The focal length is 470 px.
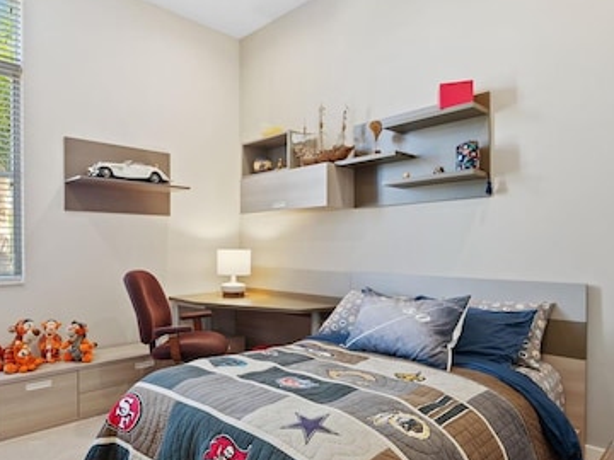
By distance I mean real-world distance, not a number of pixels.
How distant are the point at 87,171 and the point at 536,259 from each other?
3155mm

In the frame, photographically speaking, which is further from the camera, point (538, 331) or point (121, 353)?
point (121, 353)

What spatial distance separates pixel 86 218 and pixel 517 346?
3.09 m

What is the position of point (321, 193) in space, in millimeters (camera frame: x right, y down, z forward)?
(89, -266, 3603)

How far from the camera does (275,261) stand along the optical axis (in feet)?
14.1

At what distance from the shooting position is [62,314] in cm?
334

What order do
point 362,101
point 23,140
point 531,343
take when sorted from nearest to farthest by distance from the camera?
point 531,343, point 23,140, point 362,101

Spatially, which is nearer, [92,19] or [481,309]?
[481,309]

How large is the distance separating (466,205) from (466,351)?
1037mm

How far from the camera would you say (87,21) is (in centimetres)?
364

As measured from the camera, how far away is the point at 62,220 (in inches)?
133

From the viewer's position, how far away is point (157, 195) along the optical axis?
401 cm

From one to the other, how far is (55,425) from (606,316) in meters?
3.38

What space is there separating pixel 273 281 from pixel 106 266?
148 cm

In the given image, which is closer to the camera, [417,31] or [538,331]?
[538,331]

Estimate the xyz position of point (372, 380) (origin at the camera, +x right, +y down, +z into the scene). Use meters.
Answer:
(0.27, 0.66, 2.03)

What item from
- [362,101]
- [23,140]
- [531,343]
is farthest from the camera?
[362,101]

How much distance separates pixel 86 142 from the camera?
3556mm

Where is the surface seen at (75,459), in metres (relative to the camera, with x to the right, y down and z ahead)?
(-1.32, 1.31, 2.45)

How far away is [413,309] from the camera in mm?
2626

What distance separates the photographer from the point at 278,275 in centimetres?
426

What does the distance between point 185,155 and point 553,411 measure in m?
3.40

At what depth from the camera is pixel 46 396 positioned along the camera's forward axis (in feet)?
9.29
